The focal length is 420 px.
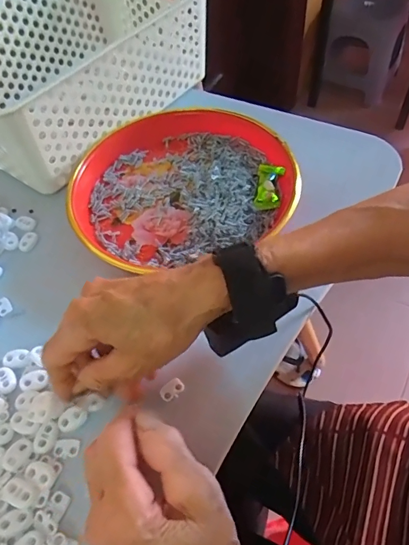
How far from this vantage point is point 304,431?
0.47 metres

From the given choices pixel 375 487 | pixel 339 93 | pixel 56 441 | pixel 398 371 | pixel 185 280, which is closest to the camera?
pixel 185 280

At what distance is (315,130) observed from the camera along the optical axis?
1.579ft

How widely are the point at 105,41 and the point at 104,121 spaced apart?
9.17 inches

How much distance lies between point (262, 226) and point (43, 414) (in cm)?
23.9

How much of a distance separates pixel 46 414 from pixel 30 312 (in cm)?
10.4

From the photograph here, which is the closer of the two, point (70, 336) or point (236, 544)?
point (236, 544)

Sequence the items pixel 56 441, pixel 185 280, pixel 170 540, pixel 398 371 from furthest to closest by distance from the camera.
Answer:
pixel 398 371 → pixel 56 441 → pixel 185 280 → pixel 170 540

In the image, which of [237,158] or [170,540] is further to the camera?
[237,158]

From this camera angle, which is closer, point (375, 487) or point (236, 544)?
point (236, 544)

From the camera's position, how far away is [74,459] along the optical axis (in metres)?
0.29

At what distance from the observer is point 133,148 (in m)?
0.46

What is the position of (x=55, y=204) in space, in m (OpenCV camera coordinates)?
(-0.155, -0.071, 0.433)

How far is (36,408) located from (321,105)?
5.704 feet

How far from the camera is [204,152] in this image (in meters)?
0.45

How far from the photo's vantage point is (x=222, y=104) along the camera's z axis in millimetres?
522

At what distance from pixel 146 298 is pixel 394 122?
173.7cm

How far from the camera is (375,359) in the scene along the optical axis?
1.09 metres

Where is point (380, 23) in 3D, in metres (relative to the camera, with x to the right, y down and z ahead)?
(0.639, -0.906, 1.515)

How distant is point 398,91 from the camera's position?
5.370 ft

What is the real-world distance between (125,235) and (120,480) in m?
0.24

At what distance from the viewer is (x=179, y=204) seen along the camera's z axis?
413mm

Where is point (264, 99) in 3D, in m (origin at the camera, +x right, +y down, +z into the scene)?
(0.326, -0.936, 2.252)
